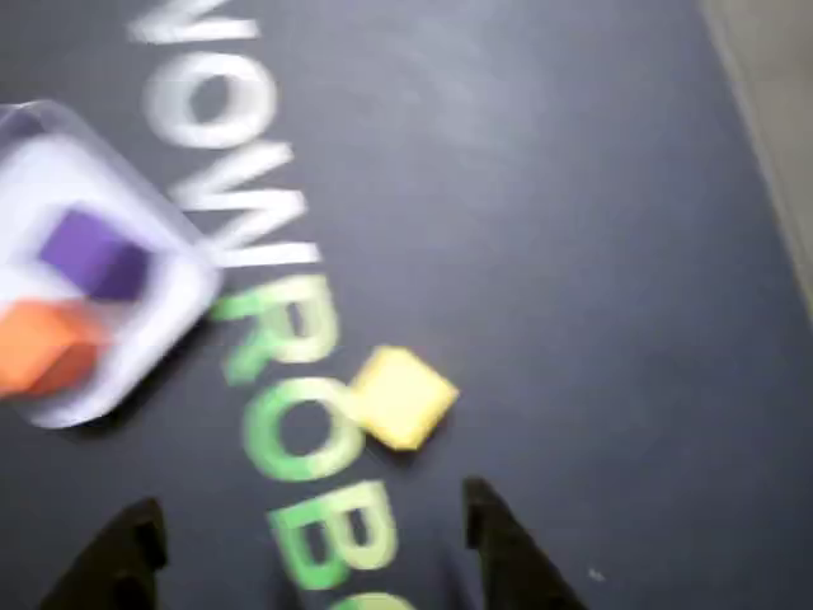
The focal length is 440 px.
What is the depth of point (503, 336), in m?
0.174
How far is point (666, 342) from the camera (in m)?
0.177
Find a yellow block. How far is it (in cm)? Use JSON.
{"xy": [400, 395], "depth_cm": 15.4}
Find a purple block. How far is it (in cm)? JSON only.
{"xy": [90, 252], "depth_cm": 16.1}
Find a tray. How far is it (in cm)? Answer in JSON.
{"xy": [186, 272], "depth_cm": 18.0}
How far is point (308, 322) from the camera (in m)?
0.174
